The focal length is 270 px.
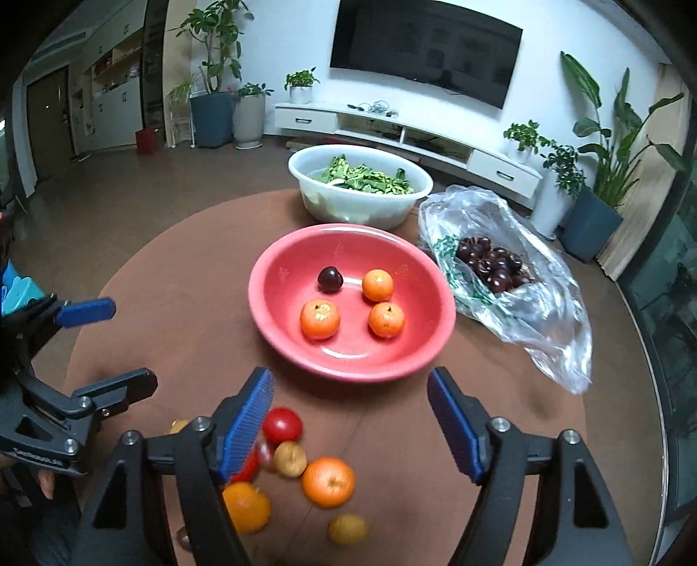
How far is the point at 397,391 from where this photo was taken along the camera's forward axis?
24.0 centimetres

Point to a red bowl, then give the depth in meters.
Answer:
(301, 348), 0.193 meters

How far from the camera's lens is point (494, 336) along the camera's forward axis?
0.300 meters

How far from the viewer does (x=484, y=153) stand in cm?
141.1

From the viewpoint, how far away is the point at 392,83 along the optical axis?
1.515 metres

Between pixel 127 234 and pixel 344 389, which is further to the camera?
pixel 127 234

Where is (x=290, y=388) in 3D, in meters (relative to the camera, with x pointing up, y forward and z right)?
(-0.078, 0.228, -0.053)

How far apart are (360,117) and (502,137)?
3.651ft

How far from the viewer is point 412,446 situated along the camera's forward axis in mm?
204

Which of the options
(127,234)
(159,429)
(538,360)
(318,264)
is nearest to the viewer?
(159,429)

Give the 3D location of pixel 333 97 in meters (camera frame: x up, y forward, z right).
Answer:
(1.665, 1.699, -0.131)

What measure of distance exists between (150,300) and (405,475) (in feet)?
1.105

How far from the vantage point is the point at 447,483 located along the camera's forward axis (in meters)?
0.181

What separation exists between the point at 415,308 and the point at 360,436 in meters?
0.144

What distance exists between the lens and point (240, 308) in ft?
0.911

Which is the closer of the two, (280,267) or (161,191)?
(280,267)

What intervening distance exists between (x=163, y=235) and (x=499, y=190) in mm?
2203

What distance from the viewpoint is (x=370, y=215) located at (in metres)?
0.359
